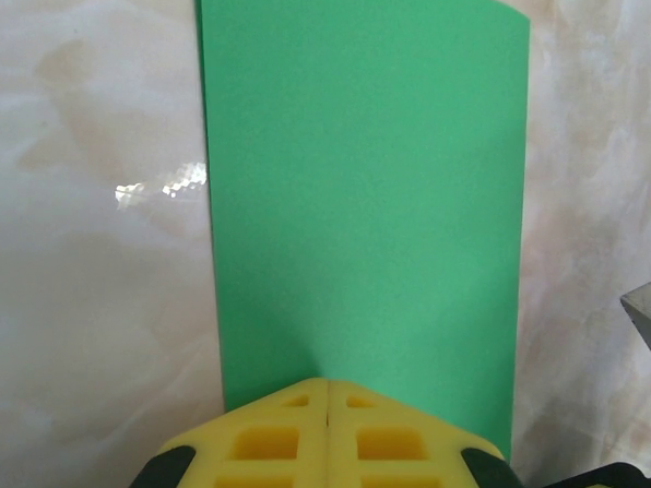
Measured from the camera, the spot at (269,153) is 0.08m away.
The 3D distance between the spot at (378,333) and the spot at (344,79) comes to 0.06m.
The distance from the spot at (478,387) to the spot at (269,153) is 0.09m.
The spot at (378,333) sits 0.10m from the camera.
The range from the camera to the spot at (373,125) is 0.09m.
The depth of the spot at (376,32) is 0.09m.
